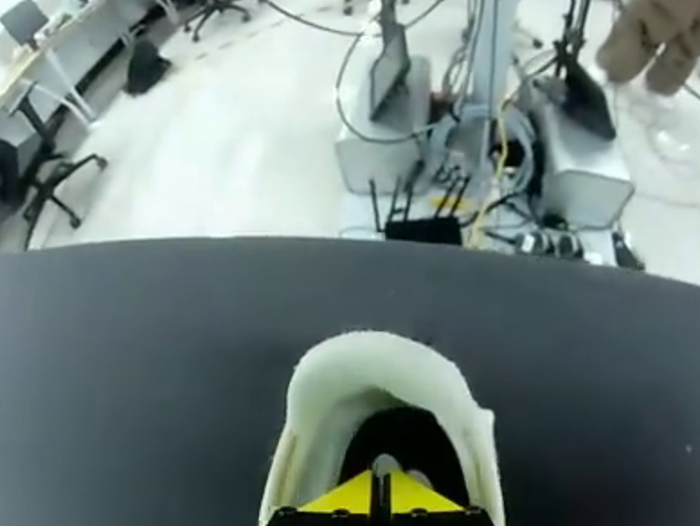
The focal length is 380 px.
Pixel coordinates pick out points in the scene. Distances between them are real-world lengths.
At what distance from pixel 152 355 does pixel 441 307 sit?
0.635 ft

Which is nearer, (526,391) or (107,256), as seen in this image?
(526,391)

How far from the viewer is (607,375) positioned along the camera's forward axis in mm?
172

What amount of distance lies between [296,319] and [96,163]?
7.159ft

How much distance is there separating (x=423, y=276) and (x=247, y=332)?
0.368 feet

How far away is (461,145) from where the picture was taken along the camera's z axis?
1029mm

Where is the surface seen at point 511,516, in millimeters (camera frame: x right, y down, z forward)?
(80, 124, 146)

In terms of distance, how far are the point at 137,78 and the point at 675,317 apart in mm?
2753

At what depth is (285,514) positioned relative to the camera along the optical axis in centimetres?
7.7

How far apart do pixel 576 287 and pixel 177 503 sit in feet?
0.913

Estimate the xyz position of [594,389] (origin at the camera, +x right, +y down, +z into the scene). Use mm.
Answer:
(135, 66, 170)

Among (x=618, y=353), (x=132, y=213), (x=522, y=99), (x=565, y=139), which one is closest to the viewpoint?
(x=618, y=353)

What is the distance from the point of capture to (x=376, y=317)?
21.5 centimetres

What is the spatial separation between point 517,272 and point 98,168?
2234 mm

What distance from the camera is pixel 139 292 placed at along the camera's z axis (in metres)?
0.261

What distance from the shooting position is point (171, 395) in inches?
8.41

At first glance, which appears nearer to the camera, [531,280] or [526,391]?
[526,391]

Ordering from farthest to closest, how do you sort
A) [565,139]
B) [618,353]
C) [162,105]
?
[162,105] → [565,139] → [618,353]

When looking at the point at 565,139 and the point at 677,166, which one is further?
the point at 677,166

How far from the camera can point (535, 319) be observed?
19.7 cm

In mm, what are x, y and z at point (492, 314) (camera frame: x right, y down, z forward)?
(80, 28, 204)

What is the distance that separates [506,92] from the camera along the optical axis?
0.860 metres

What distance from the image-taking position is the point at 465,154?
1042mm
